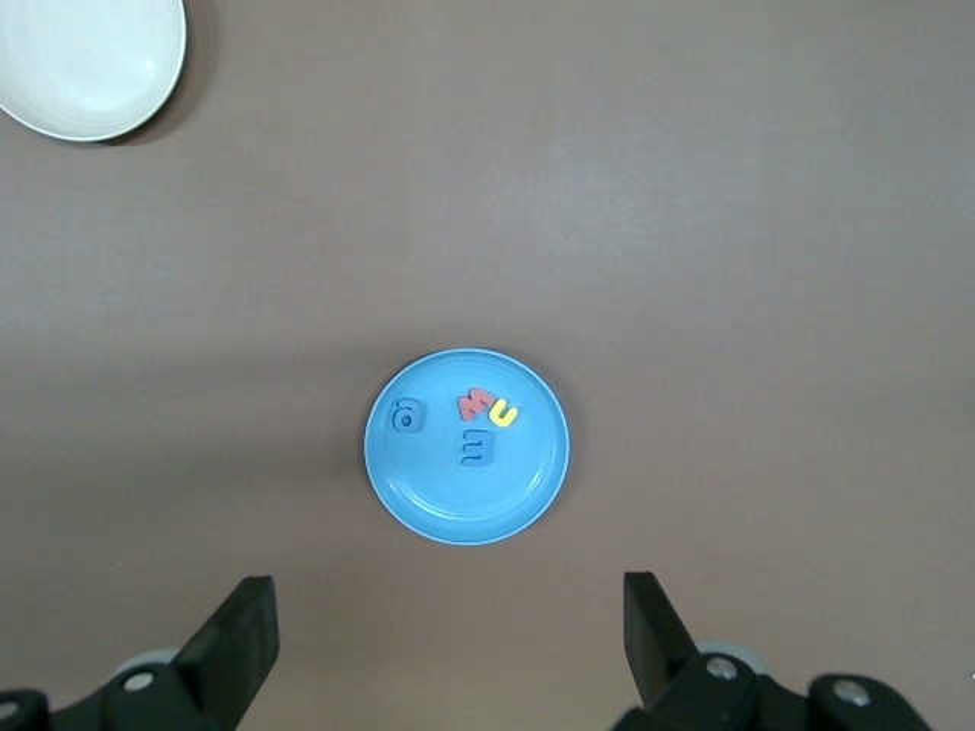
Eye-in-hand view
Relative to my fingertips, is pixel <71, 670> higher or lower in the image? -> Lower.
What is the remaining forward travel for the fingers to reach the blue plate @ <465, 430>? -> Roughly 41.7 cm.
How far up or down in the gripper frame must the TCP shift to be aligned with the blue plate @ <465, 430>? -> Down: 5.0 cm.
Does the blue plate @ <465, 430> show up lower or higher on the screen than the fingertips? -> Higher.
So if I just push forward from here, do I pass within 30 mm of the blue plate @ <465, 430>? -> no
